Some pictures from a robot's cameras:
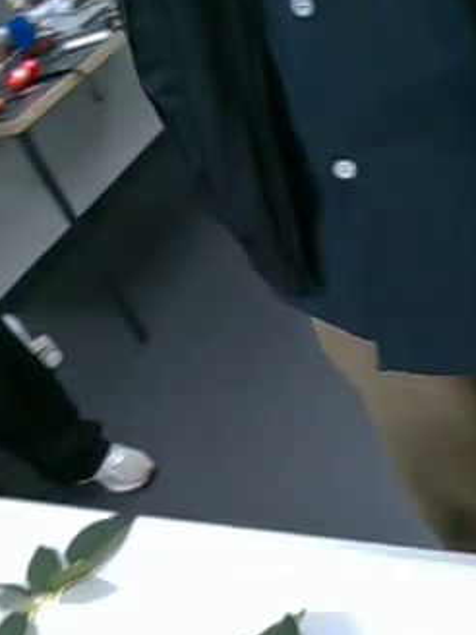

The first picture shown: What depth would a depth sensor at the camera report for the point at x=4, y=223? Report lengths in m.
2.8
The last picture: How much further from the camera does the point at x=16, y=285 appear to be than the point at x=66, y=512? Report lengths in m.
2.2
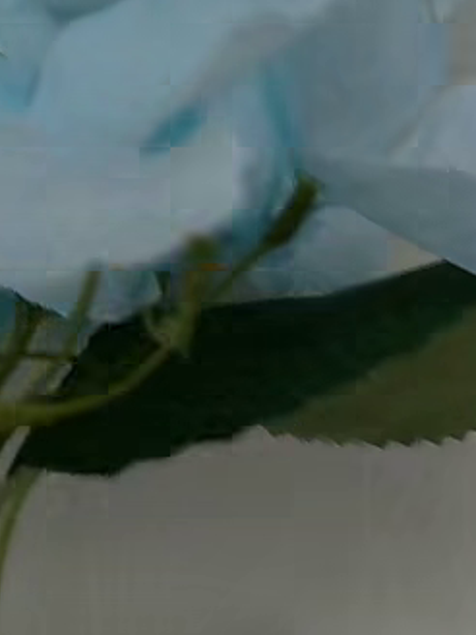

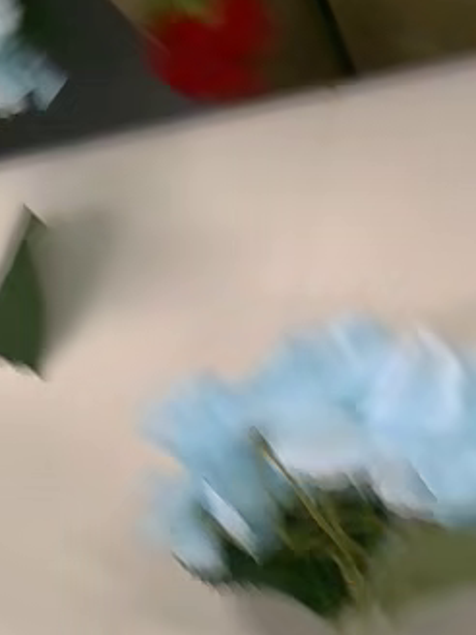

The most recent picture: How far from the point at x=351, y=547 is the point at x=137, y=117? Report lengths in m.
1.7
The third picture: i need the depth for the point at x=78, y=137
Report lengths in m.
1.9
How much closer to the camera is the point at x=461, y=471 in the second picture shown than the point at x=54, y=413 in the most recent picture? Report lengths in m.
0.3
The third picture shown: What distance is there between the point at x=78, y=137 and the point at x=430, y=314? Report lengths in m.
1.7
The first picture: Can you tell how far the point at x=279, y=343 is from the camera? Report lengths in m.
2.0
